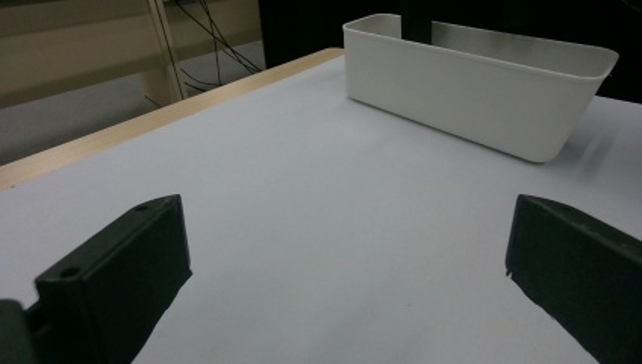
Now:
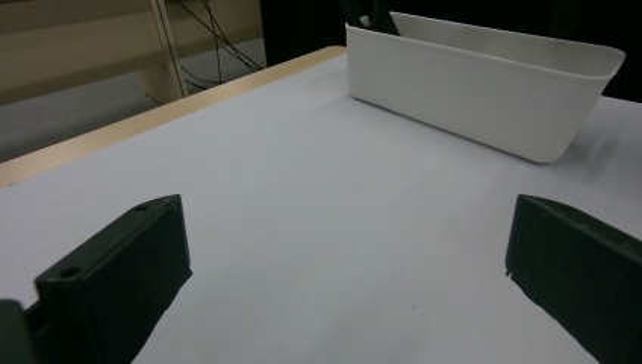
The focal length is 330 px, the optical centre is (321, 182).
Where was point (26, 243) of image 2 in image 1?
[27, 244]
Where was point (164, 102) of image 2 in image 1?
[163, 104]
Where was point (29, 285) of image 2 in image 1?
[29, 286]
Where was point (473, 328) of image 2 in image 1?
[468, 325]
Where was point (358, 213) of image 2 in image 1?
[355, 213]
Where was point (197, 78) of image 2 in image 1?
[196, 80]
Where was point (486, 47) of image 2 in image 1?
[482, 48]
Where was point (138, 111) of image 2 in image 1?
[138, 113]
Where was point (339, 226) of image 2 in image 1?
[337, 226]
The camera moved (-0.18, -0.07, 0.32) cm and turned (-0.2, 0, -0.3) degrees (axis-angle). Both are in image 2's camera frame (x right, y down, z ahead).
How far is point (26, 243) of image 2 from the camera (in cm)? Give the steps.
Same point in image 1: (27, 244)
Lens distortion: small
Corrected for the turn = (27, 244) rotated by (0.2, 0, 0.3) degrees = (27, 241)
Shift in y = 241 - 243 = -2 px, too small to triangulate
Depth by eye ≈ 25.7 cm
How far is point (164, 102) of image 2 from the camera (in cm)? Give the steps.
Same point in image 1: (163, 104)
Lens distortion: small
Corrected for the turn = (163, 104) rotated by (0.2, 0, 0.3) degrees = (163, 102)
Shift in x = 163 - 164 = -1 px, too small to triangulate
Depth by eye ≈ 184.0 cm
